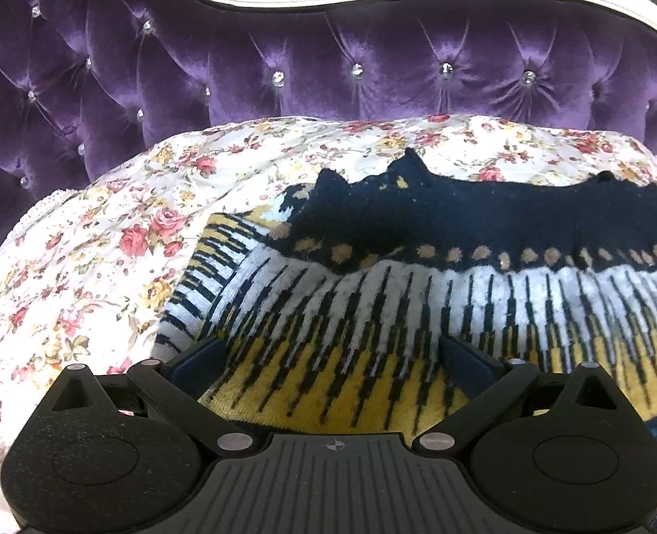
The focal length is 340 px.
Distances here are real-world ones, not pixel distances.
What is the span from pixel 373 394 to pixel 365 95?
0.328 metres

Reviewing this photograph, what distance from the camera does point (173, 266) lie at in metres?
0.209

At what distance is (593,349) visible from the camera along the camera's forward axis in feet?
0.376

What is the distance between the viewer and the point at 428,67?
30.7 cm

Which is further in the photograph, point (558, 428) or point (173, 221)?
point (173, 221)

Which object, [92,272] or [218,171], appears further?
[218,171]

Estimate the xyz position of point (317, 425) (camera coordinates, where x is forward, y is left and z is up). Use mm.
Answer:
(113, 4, -57)

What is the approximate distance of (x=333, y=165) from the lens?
270 millimetres

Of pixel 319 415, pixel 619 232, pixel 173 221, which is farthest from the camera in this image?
pixel 173 221

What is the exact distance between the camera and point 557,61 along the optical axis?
0.256 m

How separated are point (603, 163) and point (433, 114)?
19.2cm

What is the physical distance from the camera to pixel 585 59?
0.795ft

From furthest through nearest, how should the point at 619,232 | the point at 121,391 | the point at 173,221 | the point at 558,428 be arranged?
the point at 173,221, the point at 619,232, the point at 121,391, the point at 558,428

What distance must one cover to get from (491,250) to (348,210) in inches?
3.25

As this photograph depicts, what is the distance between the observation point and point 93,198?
0.298 metres

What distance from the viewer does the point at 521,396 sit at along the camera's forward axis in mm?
73

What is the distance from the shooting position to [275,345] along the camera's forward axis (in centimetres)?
13.9

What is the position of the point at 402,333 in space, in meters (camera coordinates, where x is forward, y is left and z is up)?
(0.139, -0.031, -0.028)

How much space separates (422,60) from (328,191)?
221mm

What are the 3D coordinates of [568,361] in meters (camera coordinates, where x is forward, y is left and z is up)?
(0.115, -0.102, -0.041)

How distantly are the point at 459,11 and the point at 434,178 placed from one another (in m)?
0.215

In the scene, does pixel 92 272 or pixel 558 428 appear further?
pixel 92 272

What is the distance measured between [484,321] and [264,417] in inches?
3.91
